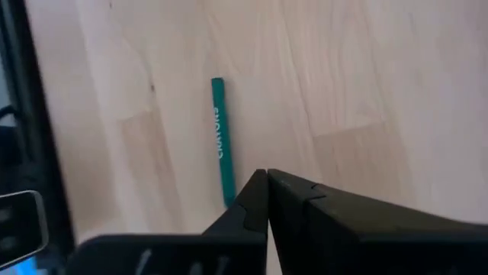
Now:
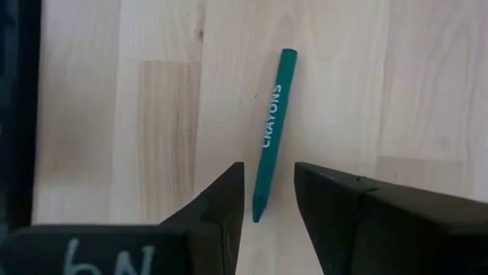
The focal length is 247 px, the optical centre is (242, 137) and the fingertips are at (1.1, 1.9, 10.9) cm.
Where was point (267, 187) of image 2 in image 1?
[233, 187]
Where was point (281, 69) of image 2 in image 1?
[215, 95]
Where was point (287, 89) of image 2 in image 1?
[223, 108]
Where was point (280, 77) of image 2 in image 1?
[215, 101]
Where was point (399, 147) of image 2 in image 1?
[328, 125]
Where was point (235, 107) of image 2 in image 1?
[191, 132]
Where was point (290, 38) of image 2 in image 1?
[215, 67]
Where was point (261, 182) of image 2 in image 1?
[227, 185]
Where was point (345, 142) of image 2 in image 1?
[281, 134]
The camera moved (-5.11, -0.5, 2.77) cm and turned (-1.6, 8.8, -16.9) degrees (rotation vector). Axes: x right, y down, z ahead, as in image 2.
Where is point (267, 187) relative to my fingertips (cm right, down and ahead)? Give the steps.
Match in image 1: (233, 187)
Lens distortion: small
With the camera's turn undone = (233, 187) rotated by (1.6, -8.8, 16.9) degrees = (182, 170)
Disparity in x = 182 - 267 = -85 px
Pixels from centre = 182 - 242 = -60 px
Depth = (focal length × move right - pixels from centre × move ahead) / disparity = (247 × (-5.11) - (-60) × 2.77) / (-85) = (-1262.17 - (-166.2)) / (-85) = -1095.97 / (-85) = 12.9 cm
Right of the camera = (x - centre x) × depth / focal length = (267 - 242) × 12.9 / 247 = 1.3 cm
Down from the camera = (y - centre y) × depth / focal length = (187 - 137) × 12.9 / 247 = 2.6 cm
Offset = (right, down, depth) - fingertips = (1.3, 2.6, 12.9) - (1.1, 1.9, 10.9) = (0.2, 0.7, 2.0) cm
Between the fingers? no
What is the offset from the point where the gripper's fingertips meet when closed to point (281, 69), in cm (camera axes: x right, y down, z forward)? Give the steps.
Match in image 1: (215, 95)
Lens distortion: small
With the camera's turn undone = (215, 95) rotated by (1.6, -8.8, 16.9) degrees = (191, 75)
Disparity in x = 191 - 281 = -90 px
Pixels from centre = 191 - 242 = -51 px
Depth = (focal length × move right - pixels from centre × move ahead) / disparity = (247 × (-5.11) - (-51) × 2.77) / (-90) = (-1262.17 - (-141.27)) / (-90) = -1120.9 / (-90) = 12.5 cm
Right of the camera = (x - centre x) × depth / focal length = (281 - 242) × 12.5 / 247 = 2.0 cm
Down from the camera = (y - centre y) × depth / focal length = (69 - 137) × 12.5 / 247 = -3.4 cm
Offset = (right, down, depth) - fingertips = (2.0, -3.4, 12.5) - (1.1, 1.9, 10.9) = (0.9, -5.3, 1.6) cm
Between the fingers? no
